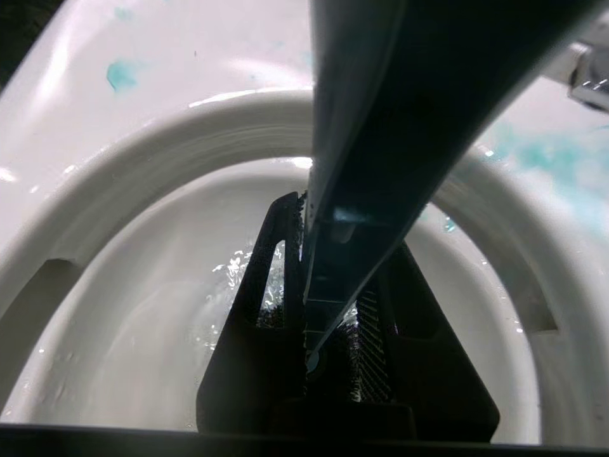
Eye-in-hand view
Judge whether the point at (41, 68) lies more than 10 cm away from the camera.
Yes
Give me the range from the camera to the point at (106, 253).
Maybe 24.8 cm.
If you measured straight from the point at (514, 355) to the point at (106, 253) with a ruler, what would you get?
About 25.5 cm.
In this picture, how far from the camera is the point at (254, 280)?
9.4 cm from the camera.
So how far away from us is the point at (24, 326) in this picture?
Roughly 21.1 cm.
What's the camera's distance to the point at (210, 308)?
I'd say 27.2 cm.
